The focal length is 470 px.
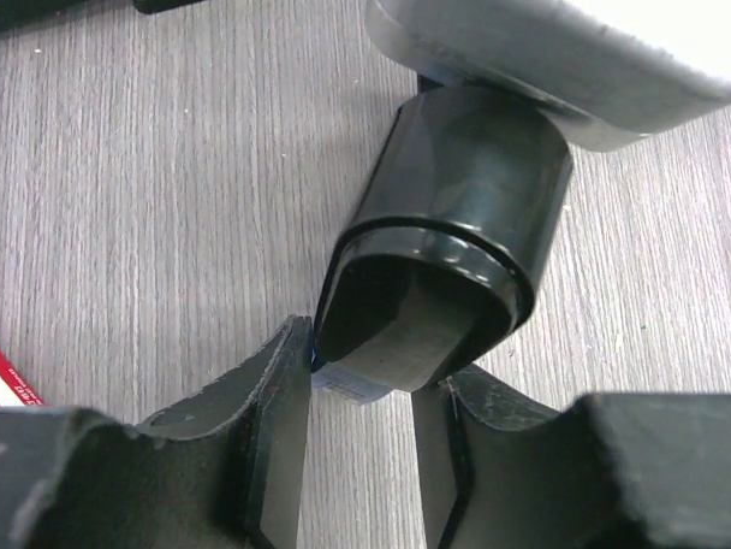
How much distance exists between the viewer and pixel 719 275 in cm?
24.3

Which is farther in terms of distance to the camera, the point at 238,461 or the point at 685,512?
the point at 238,461

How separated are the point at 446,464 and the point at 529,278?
0.039 m

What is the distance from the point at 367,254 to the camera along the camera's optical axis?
0.063 m

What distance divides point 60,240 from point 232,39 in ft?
0.399

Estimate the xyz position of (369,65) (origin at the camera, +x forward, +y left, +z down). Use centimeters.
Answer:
(23.5, -0.2, -10.4)

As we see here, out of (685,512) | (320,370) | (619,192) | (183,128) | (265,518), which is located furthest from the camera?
(619,192)

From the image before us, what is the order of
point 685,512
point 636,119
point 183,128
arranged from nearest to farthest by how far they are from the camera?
point 685,512 → point 636,119 → point 183,128

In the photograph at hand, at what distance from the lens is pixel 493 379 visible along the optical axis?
95mm

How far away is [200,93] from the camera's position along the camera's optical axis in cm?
22.0

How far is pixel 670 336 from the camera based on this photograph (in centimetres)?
23.3

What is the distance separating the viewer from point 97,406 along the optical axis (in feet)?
0.630

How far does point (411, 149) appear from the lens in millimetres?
65

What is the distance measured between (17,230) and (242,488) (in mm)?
194

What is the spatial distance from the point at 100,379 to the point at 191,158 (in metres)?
0.103

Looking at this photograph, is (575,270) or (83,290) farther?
(575,270)

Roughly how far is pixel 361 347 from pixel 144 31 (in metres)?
0.211

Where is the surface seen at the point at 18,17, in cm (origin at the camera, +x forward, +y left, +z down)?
(20.3, 15.0, -11.1)

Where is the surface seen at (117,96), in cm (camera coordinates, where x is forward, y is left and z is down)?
(21.4, 11.3, -8.1)

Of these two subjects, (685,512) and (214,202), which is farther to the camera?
(214,202)

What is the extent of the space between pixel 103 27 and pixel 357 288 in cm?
22.4

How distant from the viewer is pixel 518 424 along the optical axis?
2.74 inches

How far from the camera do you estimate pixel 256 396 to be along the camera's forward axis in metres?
0.085
